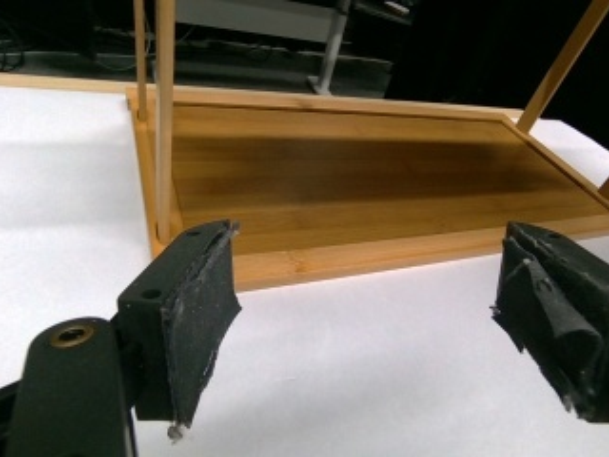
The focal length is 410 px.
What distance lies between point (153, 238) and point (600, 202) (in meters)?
0.442

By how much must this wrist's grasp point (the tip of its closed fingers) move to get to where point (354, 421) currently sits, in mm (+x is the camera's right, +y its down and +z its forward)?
(7, 85, 83)

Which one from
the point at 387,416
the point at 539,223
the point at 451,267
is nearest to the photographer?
the point at 387,416

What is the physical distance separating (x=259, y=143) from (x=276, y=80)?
1.883 m

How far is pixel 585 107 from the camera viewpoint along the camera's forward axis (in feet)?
3.695

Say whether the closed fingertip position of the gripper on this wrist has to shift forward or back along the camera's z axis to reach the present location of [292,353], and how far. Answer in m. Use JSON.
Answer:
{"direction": "forward", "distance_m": 0.104}

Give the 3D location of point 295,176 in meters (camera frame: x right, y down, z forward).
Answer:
(-0.006, -0.042, 0.330)

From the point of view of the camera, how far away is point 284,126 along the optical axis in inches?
15.16

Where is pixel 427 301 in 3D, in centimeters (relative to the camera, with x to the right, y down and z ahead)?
(8.0, 4.8, 26.4)

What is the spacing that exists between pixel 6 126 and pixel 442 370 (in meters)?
0.338

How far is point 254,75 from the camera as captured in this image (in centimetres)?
209.2

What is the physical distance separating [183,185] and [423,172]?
21.5 centimetres

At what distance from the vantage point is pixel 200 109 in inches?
14.69

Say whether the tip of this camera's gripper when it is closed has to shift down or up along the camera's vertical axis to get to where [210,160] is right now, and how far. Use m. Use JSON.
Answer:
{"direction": "up", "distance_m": 0.059}

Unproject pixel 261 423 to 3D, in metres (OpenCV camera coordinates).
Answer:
(-0.019, 0.087, 0.186)

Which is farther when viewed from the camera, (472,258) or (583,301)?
(472,258)

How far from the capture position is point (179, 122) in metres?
0.349

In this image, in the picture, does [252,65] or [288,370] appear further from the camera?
[252,65]

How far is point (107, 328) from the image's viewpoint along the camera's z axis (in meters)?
0.069

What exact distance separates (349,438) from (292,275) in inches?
3.75

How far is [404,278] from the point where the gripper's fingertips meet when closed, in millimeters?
174

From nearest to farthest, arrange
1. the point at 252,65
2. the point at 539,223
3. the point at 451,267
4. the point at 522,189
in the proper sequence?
the point at 451,267 → the point at 539,223 → the point at 522,189 → the point at 252,65

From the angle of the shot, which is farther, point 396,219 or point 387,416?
point 396,219

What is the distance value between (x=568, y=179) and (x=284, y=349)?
401 millimetres

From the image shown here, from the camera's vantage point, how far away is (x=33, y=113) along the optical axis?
1.079ft

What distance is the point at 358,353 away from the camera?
225 millimetres

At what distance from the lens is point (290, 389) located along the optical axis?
0.659ft
